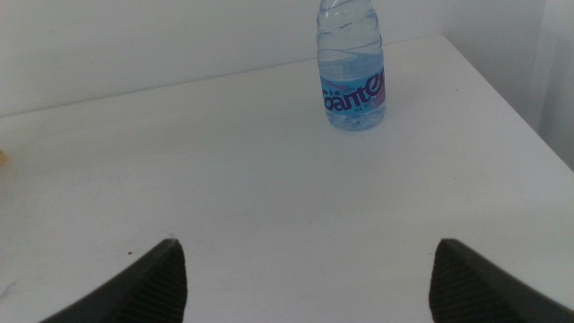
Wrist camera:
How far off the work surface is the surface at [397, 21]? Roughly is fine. 31 mm
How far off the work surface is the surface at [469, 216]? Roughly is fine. 0 mm
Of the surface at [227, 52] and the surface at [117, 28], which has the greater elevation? the surface at [117, 28]
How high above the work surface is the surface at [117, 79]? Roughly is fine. 18 mm
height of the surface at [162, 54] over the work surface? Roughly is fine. 44 mm
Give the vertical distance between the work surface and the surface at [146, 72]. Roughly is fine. 20 mm
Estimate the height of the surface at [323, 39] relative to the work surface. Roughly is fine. 101 mm
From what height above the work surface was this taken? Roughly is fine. 239 mm
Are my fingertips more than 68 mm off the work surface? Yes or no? yes
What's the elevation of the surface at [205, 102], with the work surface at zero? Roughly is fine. 0 mm
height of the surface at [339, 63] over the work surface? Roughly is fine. 80 mm
